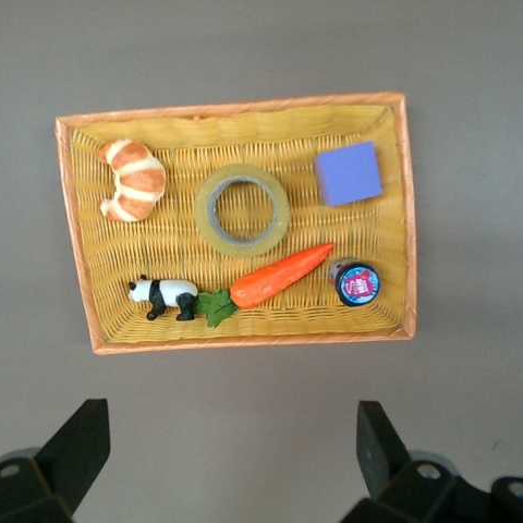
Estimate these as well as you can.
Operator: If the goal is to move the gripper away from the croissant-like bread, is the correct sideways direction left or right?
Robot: Right.
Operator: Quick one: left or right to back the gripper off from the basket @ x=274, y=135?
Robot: Left.
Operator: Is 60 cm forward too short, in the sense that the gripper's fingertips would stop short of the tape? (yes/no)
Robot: No.
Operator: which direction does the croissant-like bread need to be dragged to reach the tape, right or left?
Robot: Right.
